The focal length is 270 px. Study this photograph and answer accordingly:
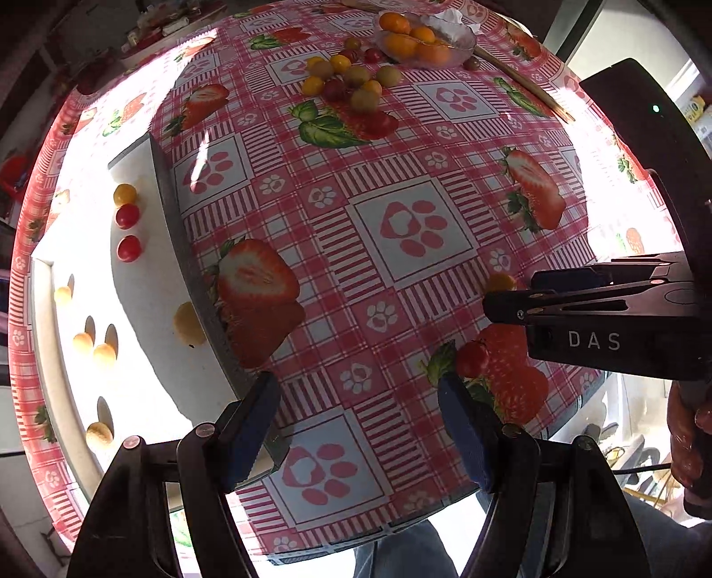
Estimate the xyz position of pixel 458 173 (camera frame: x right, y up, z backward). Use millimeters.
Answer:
(80, 104, -193)

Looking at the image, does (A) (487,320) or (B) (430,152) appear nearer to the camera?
(A) (487,320)

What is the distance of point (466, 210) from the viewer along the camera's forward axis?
0.612 feet

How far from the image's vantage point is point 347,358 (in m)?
0.164

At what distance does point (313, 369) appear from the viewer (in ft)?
0.531

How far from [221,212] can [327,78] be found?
179mm

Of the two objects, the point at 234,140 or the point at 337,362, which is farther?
the point at 234,140

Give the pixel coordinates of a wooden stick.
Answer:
(525,84)

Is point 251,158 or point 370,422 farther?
point 251,158

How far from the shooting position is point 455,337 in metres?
0.168

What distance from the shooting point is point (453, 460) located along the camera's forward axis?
149 millimetres

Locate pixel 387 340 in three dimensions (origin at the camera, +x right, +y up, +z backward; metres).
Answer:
(0.018, -0.023, -0.167)

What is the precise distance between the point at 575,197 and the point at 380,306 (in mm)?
235

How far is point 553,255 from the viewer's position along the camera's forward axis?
183 mm

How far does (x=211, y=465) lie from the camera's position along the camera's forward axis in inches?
2.46

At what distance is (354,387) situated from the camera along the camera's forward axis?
0.161m

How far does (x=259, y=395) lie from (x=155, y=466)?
0.048 m
